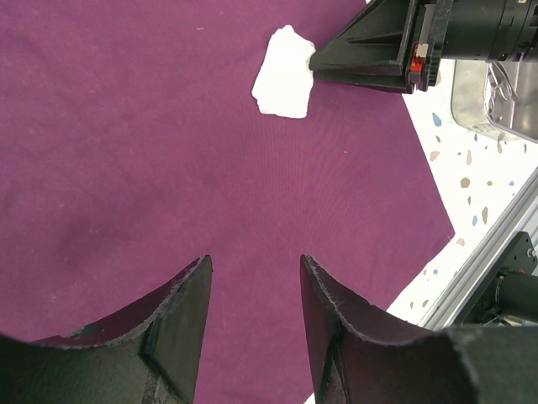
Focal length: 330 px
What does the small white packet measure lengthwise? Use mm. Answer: About 79 millimetres.
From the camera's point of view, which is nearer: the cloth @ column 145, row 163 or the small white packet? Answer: The cloth.
